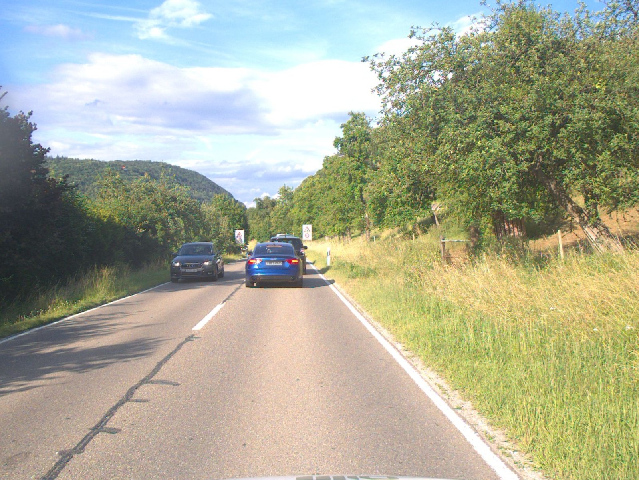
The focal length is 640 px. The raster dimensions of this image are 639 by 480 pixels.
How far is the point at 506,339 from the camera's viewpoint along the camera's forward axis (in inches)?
329

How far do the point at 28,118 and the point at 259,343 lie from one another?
14357 millimetres

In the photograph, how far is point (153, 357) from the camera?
830 centimetres

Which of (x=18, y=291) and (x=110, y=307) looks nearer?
(x=110, y=307)

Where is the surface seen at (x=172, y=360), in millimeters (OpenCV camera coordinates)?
(-1850, 1439, 8113)

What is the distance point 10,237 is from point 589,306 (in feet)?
49.9

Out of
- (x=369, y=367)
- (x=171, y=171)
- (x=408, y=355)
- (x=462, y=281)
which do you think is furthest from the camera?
(x=171, y=171)

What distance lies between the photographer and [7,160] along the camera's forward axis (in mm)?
18522

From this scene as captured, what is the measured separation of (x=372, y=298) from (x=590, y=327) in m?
7.88

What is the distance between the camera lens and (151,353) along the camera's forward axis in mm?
8672

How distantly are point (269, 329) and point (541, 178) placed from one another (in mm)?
8035

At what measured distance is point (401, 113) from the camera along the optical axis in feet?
50.3

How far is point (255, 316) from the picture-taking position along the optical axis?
1290 centimetres

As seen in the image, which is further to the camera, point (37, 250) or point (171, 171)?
point (171, 171)

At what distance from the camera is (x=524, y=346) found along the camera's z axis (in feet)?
25.7

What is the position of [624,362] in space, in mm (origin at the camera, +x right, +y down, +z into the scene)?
(2952, 1130, 6283)

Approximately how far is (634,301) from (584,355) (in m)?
1.67

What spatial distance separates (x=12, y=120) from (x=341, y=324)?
13.9 meters

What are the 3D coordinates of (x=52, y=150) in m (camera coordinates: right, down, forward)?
(-8.12, -2.59, 19.52)

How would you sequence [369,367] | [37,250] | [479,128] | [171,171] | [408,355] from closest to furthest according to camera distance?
1. [369,367]
2. [408,355]
3. [479,128]
4. [37,250]
5. [171,171]

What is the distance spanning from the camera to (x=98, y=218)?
31.3 m

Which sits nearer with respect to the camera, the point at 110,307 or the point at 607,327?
the point at 607,327

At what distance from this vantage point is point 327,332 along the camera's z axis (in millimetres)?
10668
